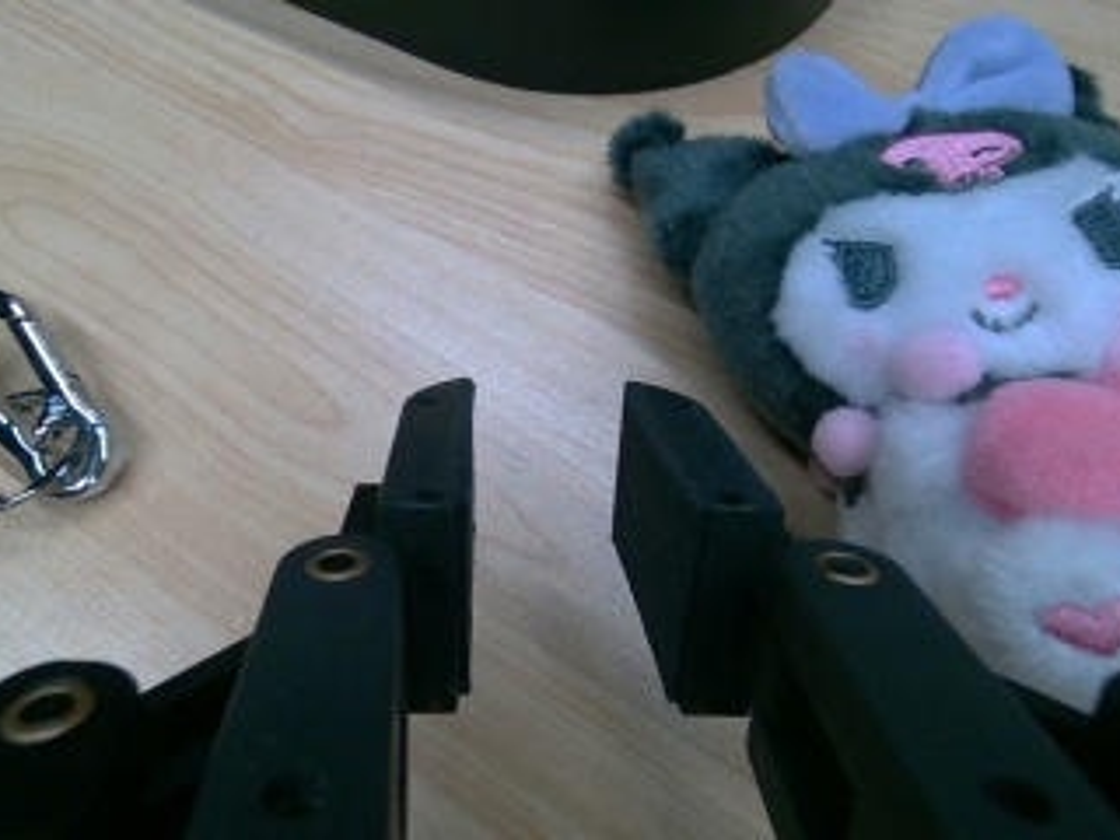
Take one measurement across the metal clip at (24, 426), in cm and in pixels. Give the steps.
Actual size ~ 3.6 cm
Endpoints: (24, 306), (24, 498)
Size in the image = 498 - 306 = 192 px
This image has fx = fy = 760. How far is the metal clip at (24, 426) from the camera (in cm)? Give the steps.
Distance = focal length * actual size / size in the image = 760 * 3.6 / 192 = 14.2 cm
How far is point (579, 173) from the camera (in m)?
0.175
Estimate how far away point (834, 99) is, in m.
0.130
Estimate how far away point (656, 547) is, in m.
0.086
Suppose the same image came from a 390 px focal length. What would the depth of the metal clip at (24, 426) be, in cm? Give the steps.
Distance = focal length * actual size / size in the image = 390 * 3.6 / 192 = 7.3 cm
